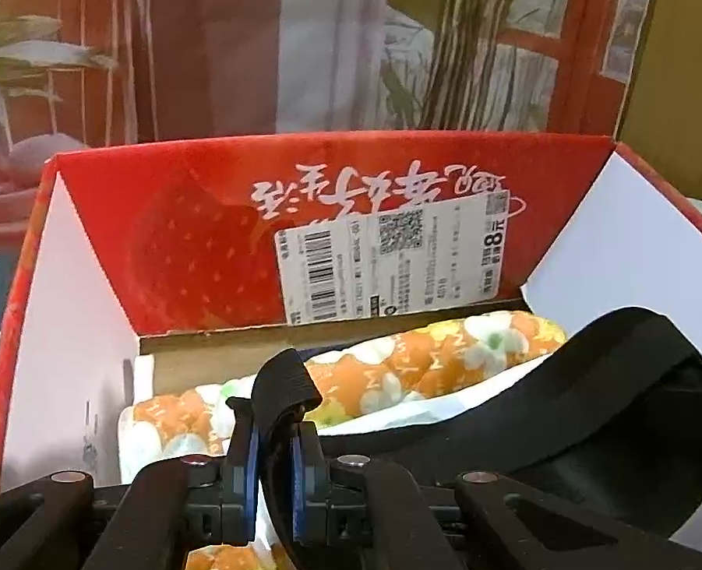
Operator: Of point <534, 402> and point <471, 15>, is the latter farther from the camera? (Y/N)
Robot: Y
Operator: i need the depth for point <454, 265>
Robot: 13.0 inches
Operator: For this image, determine the depth of point <515, 33>.
Robot: 20.1 inches
Operator: How far away does point <474, 262> sit from the point where this was shot?
Robot: 13.1 inches
Operator: Is point <206, 231> more than 7 inches from where the picture was taken? (Y/N)
Robot: Y
Operator: Tell me if point <59, 230> is beyond 4 inches from the camera. (Y/N)
Robot: Y
Operator: How much distance lies between point <515, 33> and point <474, 262>, point to point?
Robot: 11.9 inches
